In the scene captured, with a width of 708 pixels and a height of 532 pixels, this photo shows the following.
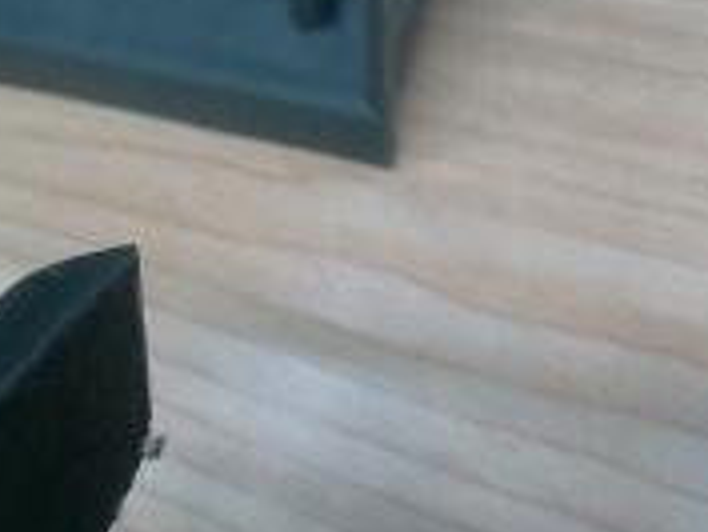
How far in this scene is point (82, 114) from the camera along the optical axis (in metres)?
0.18

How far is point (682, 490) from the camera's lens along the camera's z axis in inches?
4.83

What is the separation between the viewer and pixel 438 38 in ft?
0.60

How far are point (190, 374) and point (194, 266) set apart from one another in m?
0.02

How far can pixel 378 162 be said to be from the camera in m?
0.16

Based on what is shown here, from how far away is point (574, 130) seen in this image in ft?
0.54

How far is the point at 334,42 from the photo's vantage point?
15.9 cm

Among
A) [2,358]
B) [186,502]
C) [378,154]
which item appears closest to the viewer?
[2,358]

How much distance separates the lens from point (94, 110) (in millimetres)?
179

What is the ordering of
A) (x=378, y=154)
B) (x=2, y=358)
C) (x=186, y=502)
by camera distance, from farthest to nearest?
(x=378, y=154)
(x=186, y=502)
(x=2, y=358)

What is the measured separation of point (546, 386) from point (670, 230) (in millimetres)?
38

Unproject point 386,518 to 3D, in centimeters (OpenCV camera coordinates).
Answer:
(0.5, 3.6, 12.5)

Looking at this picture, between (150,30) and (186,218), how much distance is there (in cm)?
3.8

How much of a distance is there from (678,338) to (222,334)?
7.4cm

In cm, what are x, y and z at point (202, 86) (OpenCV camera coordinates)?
(-2.8, -3.4, 16.4)

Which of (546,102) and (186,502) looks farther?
(546,102)

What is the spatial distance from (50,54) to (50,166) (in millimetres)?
22

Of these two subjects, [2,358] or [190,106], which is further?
[190,106]

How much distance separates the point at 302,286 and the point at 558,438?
50mm

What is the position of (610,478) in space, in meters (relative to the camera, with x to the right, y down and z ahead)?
(0.037, 0.031, 0.125)

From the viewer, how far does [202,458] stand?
0.13 m

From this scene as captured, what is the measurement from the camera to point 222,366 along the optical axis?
0.465 ft
